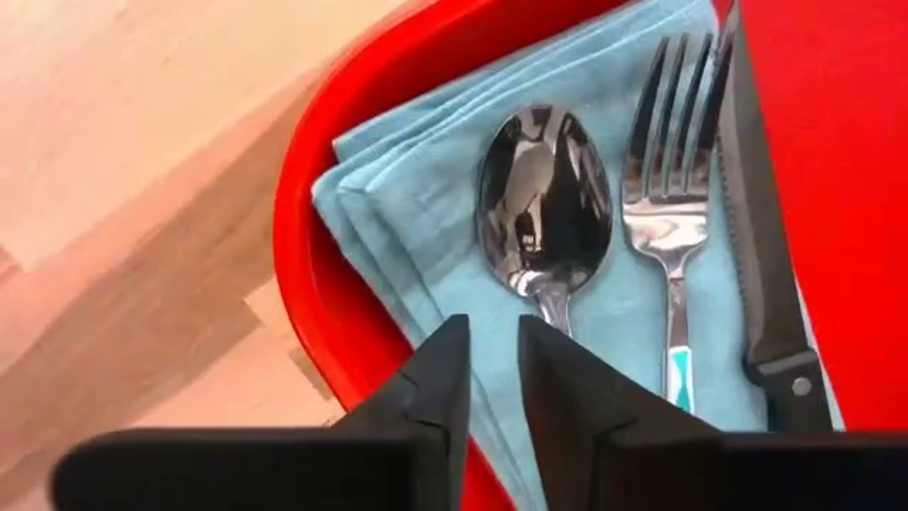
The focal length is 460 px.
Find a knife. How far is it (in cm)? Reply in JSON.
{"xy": [783, 369], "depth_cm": 15.5}
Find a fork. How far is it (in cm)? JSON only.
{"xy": [667, 178], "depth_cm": 14.5}
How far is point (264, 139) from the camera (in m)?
0.139
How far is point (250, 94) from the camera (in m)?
0.136
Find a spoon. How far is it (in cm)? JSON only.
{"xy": [544, 206], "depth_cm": 13.6}
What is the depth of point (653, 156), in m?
0.143
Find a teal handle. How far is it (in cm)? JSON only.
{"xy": [678, 389], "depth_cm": 15.5}
